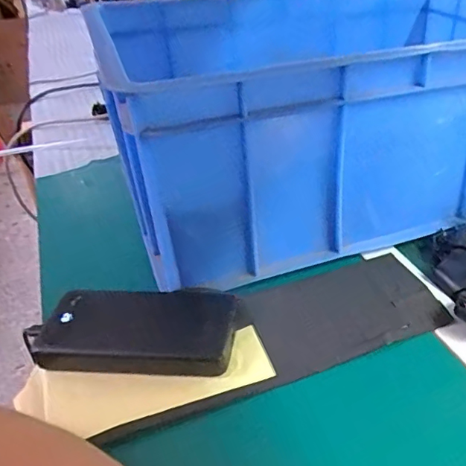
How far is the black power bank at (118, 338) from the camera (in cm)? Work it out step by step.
Edge pixels: (23, 333), (235, 333)
Actual size ≈ 17.2 cm
Apparent size = 235 - 23 = 212 px
Focal length ≈ 500 px
Distance from the camera = focal length · actual size / apparent size = 500 · 17.2 / 212 = 40.6 cm
